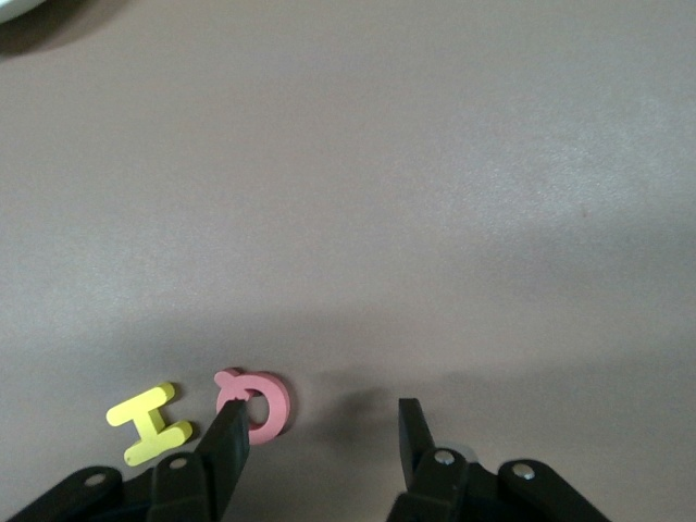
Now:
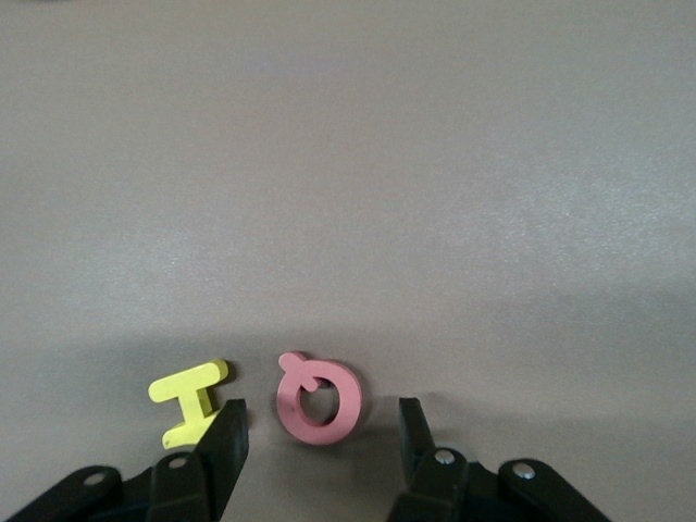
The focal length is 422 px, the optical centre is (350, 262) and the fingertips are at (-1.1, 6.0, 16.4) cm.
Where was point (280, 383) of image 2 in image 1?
[217, 397]
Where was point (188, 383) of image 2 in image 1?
[140, 406]
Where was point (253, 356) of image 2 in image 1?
[195, 376]
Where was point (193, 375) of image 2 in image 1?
[144, 399]
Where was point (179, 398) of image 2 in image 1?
[134, 420]
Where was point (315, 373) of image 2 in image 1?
[246, 386]
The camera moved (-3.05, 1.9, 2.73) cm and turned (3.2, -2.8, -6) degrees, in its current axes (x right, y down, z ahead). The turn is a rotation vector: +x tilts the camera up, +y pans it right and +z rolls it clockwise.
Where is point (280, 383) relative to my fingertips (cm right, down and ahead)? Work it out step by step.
Match in image 1: (217, 397)
Lens distortion: small
Without the rotation = (217, 397) rotated by (-3.2, 2.8, 6) degrees = (222, 407)
Parallax in x = 222 - 280 = -58 px
Pixels from centre = 222 - 350 = -128 px
Depth = (focal length × move right - pixels from centre × move ahead) / parallax = (422 × (-3.05) - (-128) × 2.73) / (-58) = (-1287.1 - (-349.44)) / (-58) = -937.66 / (-58) = 16.2 cm
Right of the camera = (x - centre x) × depth / focal length = (280 - 350) × 16.2 / 422 = -2.7 cm
Down from the camera = (y - centre y) × depth / focal length = (383 - 262) × 16.2 / 422 = 4.6 cm
From the fingertips = (right, down, depth) - fingertips = (-2.7, 4.6, 16.2) - (-1.1, 6.0, 16.4) = (-1.6, -1.4, -0.2) cm
Between the fingers? maybe
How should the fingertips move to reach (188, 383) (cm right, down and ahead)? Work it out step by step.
Match in image 1: (140, 406)
Lens distortion: small
Without the rotation = (140, 406) rotated by (-3.2, 2.8, 6) degrees = (146, 407)
Parallax in x = 146 - 188 = -42 px
Pixels from centre = 146 - 350 = -204 px
Depth = (focal length × move right - pixels from centre × move ahead) / parallax = (422 × (-3.05) - (-204) × 2.73) / (-42) = (-1287.1 - (-556.92)) / (-42) = -730.18 / (-42) = 17.4 cm
Right of the camera = (x - centre x) × depth / focal length = (188 - 350) × 17.4 / 422 = -6.7 cm
Down from the camera = (y - centre y) × depth / focal length = (383 - 262) × 17.4 / 422 = 5.0 cm
From the fingertips = (right, down, depth) - fingertips = (-6.7, 5.0, 17.4) - (-1.1, 6.0, 16.4) = (-5.6, -1.0, 1.0) cm
Between the fingers? no
